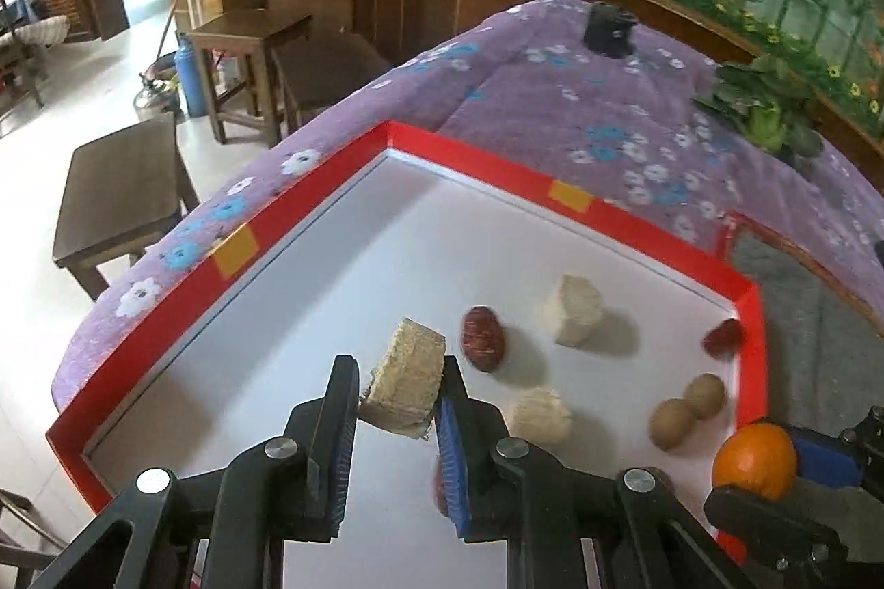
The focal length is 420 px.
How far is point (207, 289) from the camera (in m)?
0.18
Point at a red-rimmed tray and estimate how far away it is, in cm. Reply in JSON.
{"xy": [323, 180], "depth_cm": 22.5}
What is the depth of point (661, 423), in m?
0.14
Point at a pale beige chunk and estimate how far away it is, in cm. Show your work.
Location: (403, 386)
Endpoints: (376, 365), (437, 393)
Apparent size = sqrt((437 - 376)^2 + (393 - 365)^2) = 67 px
Real size: about 1.6 cm
Distance = focal length * real size / apparent size = 420 * 1.6 / 67 = 10.0 cm
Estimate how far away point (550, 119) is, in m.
0.32
